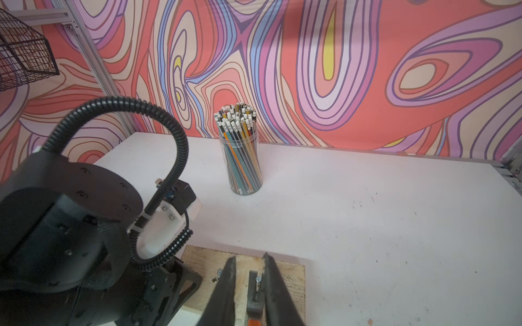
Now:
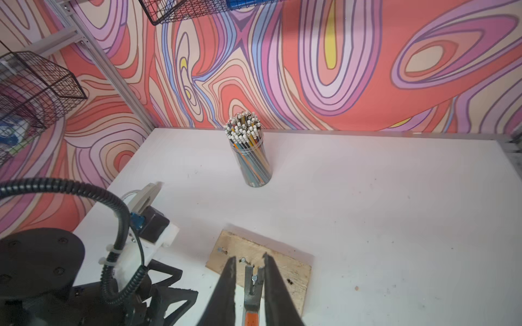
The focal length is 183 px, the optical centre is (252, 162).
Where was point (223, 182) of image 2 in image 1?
[205, 188]
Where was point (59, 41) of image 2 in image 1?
[43, 17]
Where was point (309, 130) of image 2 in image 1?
[302, 145]
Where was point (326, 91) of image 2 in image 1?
[322, 103]
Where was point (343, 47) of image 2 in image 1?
[341, 59]
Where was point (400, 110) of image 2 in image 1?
[395, 129]
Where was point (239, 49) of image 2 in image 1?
[237, 52]
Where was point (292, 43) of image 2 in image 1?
[292, 51]
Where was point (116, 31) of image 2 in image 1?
[111, 21]
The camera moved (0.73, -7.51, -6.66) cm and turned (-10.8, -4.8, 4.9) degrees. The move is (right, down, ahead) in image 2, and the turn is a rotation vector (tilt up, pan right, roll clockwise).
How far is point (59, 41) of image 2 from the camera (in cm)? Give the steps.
Match in image 1: (43, 17)
Lens distortion: small, but non-square pixels can throw off triangulation
Depth ~ 51.8 cm
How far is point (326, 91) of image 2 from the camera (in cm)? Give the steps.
Match in image 1: (322, 103)
Lens distortion: small
With the camera's turn undone = (322, 103) rotated by (10.8, 4.8, -4.9) degrees = (340, 51)
Shift in y = 51 - 91 = -40 px
Pixels from centre = 51 - 162 = -111 px
Depth = (focal length * move down - pixels from centre * move ahead) / shift = (183 * (-7.51) - (-111) * (-6.66)) / (-40) = (-1374.33 - 739.26) / (-40) = -2113.59 / (-40) = 52.8 cm
